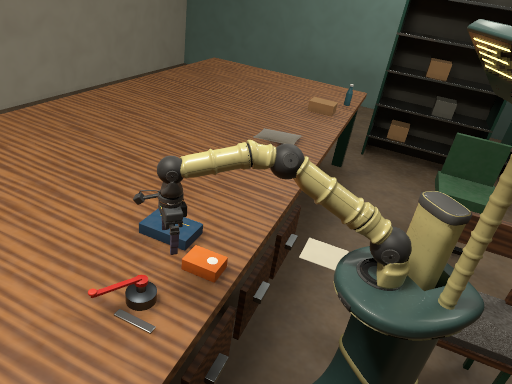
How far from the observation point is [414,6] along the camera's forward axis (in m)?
4.46

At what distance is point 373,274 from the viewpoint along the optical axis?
117.0cm

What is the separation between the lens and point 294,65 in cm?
715.1

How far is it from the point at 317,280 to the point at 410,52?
330.8cm

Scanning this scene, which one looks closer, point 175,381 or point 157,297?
point 157,297

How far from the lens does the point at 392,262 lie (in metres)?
1.08

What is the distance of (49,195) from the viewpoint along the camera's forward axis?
5.682 ft

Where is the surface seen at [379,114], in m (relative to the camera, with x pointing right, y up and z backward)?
(1.623, 1.018, -5.099)

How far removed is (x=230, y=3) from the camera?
280.63 inches

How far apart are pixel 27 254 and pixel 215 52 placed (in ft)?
22.68

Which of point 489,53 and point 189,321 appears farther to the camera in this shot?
point 189,321

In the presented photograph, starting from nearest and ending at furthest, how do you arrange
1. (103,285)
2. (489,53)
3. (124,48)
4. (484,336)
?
1. (489,53)
2. (103,285)
3. (484,336)
4. (124,48)

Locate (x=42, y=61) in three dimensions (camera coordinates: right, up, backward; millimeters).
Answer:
(-2712, 1658, -4929)

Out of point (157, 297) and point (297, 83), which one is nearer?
point (157, 297)

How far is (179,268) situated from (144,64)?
6.18m

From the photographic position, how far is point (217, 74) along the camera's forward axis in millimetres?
4064

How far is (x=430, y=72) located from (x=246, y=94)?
7.322 feet

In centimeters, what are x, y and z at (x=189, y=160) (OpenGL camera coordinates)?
(-17.3, 8.2, -100.8)

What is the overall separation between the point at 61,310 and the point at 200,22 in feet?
23.91

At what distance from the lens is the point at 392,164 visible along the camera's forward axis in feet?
15.84

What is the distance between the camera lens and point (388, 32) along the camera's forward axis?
6.35 meters

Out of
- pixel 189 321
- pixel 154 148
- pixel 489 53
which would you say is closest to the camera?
pixel 489 53

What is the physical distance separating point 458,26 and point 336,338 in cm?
386.6
